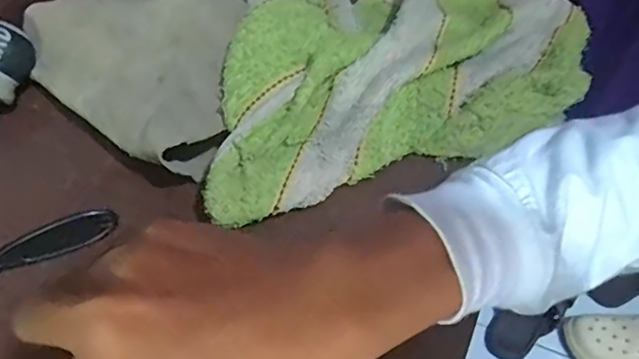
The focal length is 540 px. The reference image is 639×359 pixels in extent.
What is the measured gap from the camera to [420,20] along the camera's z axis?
37.0 cm

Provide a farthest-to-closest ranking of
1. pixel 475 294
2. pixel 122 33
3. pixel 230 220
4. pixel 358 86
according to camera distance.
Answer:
pixel 122 33, pixel 358 86, pixel 230 220, pixel 475 294

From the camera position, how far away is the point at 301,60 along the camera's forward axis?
351 millimetres

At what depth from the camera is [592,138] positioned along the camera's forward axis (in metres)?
0.253

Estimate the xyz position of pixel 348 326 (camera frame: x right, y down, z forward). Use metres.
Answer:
(0.011, 0.055, 0.196)

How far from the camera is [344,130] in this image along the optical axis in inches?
12.44

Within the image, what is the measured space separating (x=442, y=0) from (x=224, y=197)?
0.720ft

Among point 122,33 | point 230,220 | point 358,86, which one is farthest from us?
point 122,33

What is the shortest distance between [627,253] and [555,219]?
0.133ft

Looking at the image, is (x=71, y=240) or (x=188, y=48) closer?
(x=71, y=240)

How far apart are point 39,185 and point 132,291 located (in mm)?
211

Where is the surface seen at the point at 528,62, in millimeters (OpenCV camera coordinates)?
(140, -78, 371)

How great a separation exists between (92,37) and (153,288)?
0.248 metres

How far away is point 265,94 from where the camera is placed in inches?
13.05

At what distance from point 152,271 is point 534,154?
0.557ft

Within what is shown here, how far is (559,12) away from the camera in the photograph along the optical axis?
0.405 meters

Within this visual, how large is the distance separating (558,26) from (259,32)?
211mm

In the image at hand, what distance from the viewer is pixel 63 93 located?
0.359 meters

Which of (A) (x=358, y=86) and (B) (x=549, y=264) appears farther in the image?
(A) (x=358, y=86)

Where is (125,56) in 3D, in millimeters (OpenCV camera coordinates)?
(-128, -81, 360)

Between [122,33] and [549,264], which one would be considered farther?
[122,33]

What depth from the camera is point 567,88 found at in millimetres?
353

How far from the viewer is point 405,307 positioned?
207mm
